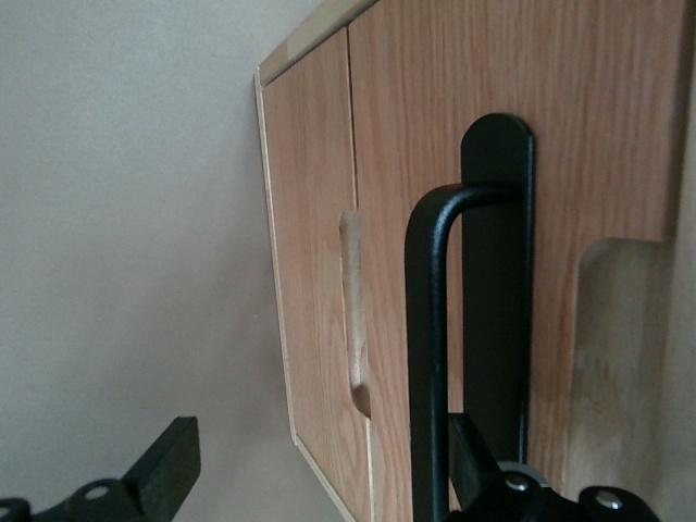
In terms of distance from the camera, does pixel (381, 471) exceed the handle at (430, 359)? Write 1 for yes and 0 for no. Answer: 1
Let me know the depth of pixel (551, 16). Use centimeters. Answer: The camera is 11.6cm from pixel (551, 16).
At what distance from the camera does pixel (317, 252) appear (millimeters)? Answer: Approximately 285mm.
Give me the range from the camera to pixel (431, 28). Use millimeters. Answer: I'd say 159mm.
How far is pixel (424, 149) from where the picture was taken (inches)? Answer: It's about 6.8in away.
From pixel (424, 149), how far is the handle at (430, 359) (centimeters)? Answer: Looks like 8.9cm.
